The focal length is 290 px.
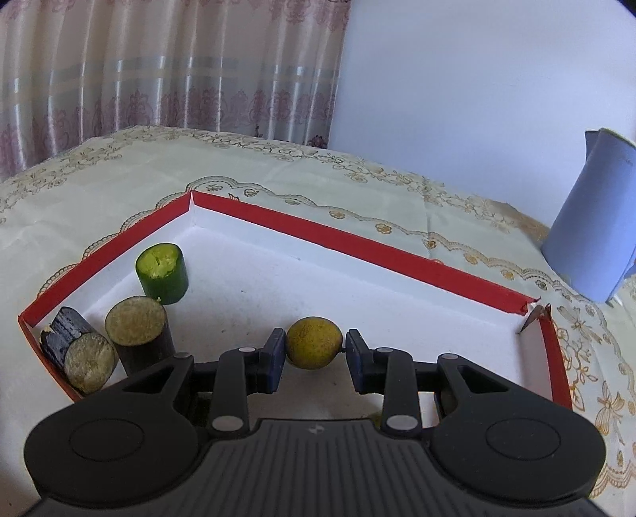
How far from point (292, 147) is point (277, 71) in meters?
0.651

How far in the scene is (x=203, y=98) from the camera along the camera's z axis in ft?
2.520

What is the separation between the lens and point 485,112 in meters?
0.757

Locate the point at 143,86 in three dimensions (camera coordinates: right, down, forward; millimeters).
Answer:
(-469, -486, 606)

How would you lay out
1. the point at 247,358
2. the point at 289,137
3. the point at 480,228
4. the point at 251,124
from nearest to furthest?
the point at 247,358, the point at 480,228, the point at 251,124, the point at 289,137

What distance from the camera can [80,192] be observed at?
0.924 feet

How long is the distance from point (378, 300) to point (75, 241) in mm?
273

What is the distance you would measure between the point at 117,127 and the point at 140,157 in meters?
0.444

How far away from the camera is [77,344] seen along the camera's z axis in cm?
10.4

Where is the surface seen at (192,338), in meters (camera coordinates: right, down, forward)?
(-0.071, 0.043, 0.160)

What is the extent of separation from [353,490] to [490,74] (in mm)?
1066

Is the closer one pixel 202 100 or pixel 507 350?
pixel 507 350

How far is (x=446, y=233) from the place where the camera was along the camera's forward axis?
330mm

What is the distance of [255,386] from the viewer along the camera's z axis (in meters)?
0.092

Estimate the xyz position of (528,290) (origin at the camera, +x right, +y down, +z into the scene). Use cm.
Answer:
(23.3, 2.8, 26.4)

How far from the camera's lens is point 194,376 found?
0.081m

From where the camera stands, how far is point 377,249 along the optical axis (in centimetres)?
21.4

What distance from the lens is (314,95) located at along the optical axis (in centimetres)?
107.3

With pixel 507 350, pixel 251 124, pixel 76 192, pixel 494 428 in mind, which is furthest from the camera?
pixel 251 124

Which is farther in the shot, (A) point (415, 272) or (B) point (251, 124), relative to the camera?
(B) point (251, 124)

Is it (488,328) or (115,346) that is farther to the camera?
(488,328)

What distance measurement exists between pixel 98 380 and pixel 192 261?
11.8cm

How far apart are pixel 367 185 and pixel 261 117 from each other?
2.481 feet
